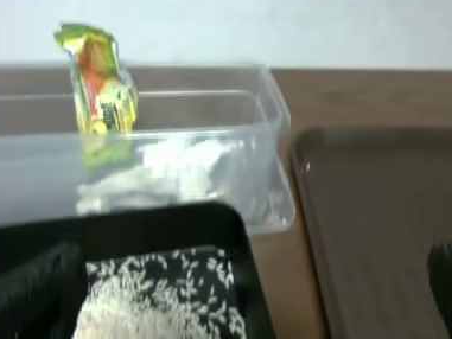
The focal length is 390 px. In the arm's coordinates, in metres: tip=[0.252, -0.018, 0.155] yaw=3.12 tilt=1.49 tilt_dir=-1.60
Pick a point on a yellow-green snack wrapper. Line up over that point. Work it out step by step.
Yellow-green snack wrapper: pixel (103, 84)
Spot straight below the gripper: below the picture
Offset right in the picture ≈ -0.137 m
Offset up in the picture ≈ 0.263 m
Picture right, in the arm's axes = (cos(yaw), sin(yaw)) = (cos(3.12), sin(3.12)) = (-1.000, 0.022)
Picture up, in the arm's axes = (-sin(yaw), cos(yaw)) = (-0.022, -1.000)
Move = offset right * picture right + offset up * picture up = -0.137 * (-1.000, 0.022) + 0.263 * (-0.022, -1.000) = (0.131, -0.266) m
New position = tip + move = (0.252, -0.018) + (0.131, -0.266) = (0.383, -0.284) m
Distance to move = sqrt(0.131^2 + (-0.266)^2) = 0.297 m
Already lined up (within 0.02 m)? 0.297 >= 0.02, so no
